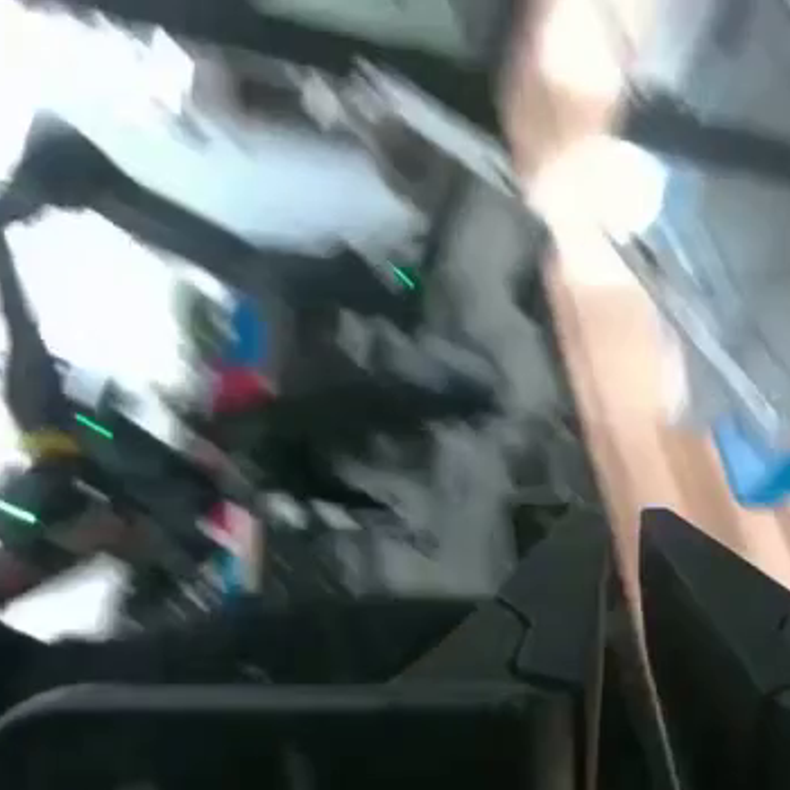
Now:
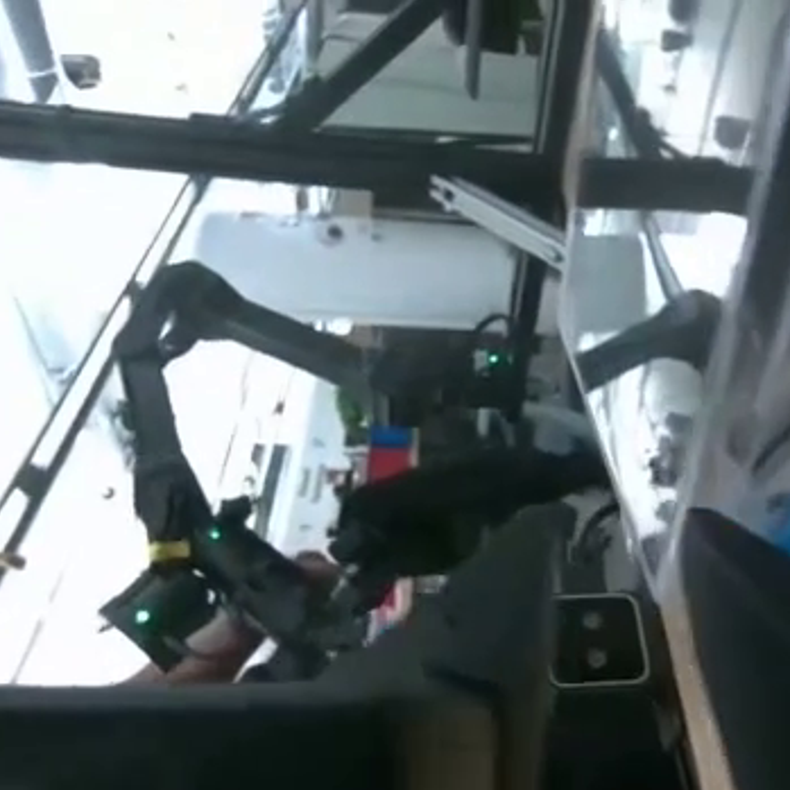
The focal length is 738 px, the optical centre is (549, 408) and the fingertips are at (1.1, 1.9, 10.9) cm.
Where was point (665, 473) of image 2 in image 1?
[742, 354]
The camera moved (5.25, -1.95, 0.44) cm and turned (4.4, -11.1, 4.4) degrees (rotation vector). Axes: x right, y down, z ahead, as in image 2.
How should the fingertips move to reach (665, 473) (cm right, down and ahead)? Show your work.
Match in image 1: (742, 354)
Lens distortion: small
Without the rotation = (742, 354) rotated by (-4.4, 11.1, -4.4) degrees = (901, 388)
Disparity in x = 901 - 665 = 236 px
Pixels from centre = 901 - 549 = 352 px
Depth = (focal length * move right - pixels from centre * move ahead) / disparity = (738 * 5.25 - 352 * 0.44) / 236 = (3874.5 - 154.88) / 236 = 3719.62 / 236 = 15.8 cm
Right of the camera = (x - centre x) * depth / focal length = (665 - 549) * 15.8 / 738 = 2.5 cm
Down from the camera = (y - centre y) * depth / focal length = (473 - 408) * 15.8 / 738 = 1.4 cm
Offset = (right, down, depth) - fingertips = (2.5, 1.4, 15.8) - (1.1, 1.9, 10.9) = (1.4, -0.5, 4.9) cm
Is that point where the fingertips would close? no
